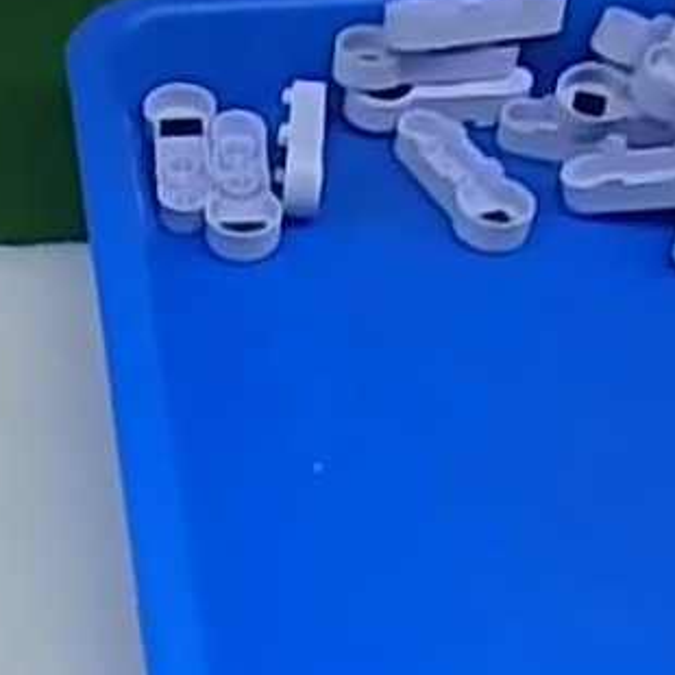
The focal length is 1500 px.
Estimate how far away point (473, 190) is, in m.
0.39
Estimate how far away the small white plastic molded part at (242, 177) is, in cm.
39.5
